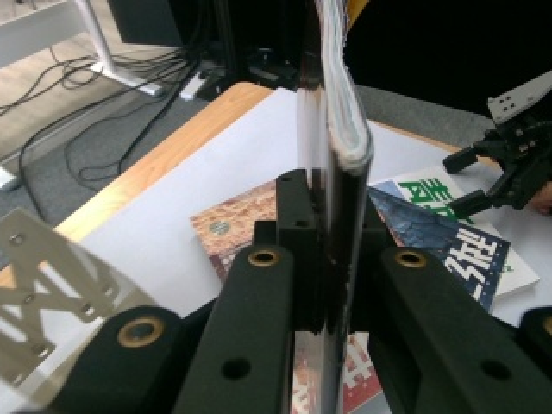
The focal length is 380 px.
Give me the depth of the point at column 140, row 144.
Its depth is about 1643 mm.
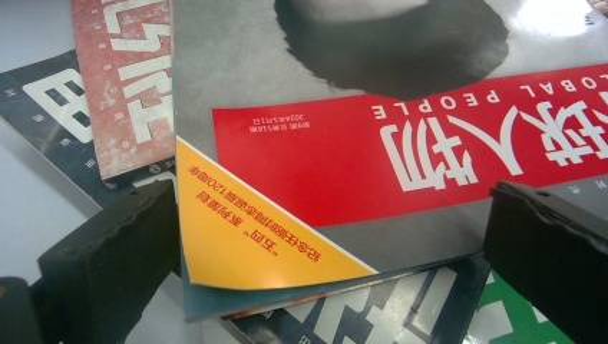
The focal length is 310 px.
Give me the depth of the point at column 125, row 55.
Its depth is about 127 mm.
